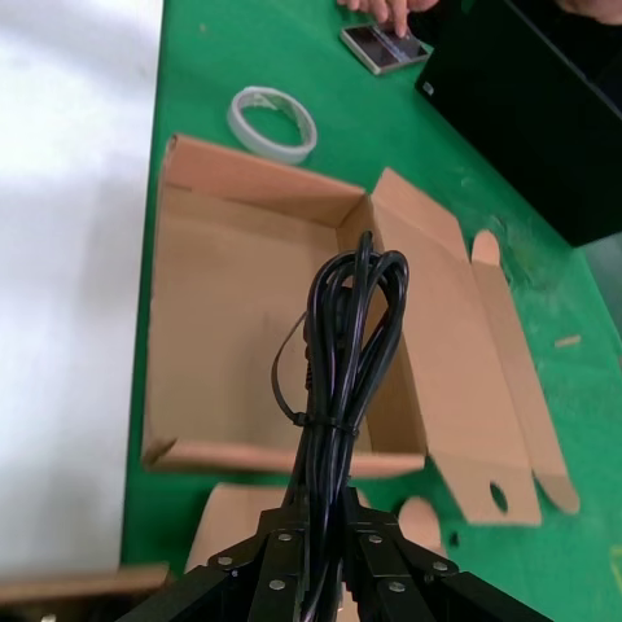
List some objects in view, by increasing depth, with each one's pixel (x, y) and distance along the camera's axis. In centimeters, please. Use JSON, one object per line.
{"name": "open brown cardboard box", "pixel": [242, 239], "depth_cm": 42.9}
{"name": "white tape roll", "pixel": [249, 96], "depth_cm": 50.8}
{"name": "smartphone", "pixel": [381, 51], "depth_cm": 69.2}

